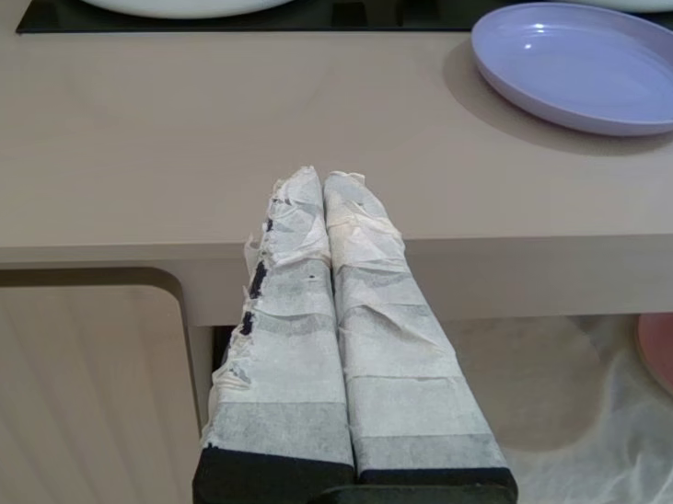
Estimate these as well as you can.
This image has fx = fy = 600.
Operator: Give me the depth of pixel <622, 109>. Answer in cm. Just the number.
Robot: 50.2
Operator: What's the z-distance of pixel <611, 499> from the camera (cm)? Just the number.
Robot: 79.4
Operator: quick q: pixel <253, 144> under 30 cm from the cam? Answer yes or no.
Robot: No
